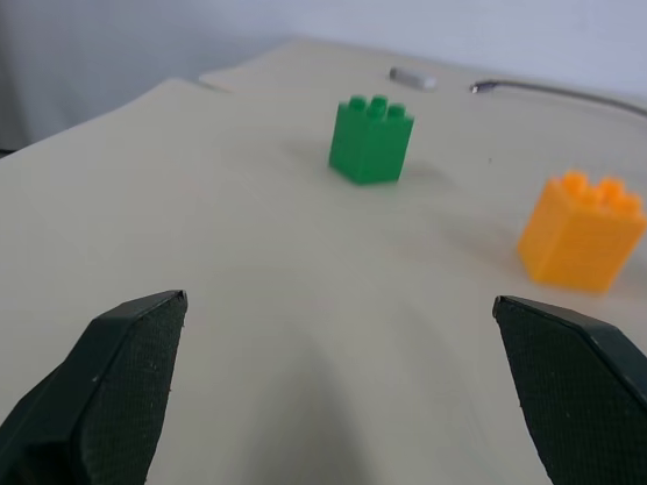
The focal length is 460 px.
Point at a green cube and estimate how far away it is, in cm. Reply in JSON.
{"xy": [370, 141], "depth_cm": 26.8}
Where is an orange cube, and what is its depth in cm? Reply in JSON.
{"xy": [583, 229], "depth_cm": 20.1}
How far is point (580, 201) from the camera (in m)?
0.200
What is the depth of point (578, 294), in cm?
21.3
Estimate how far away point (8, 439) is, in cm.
5.7
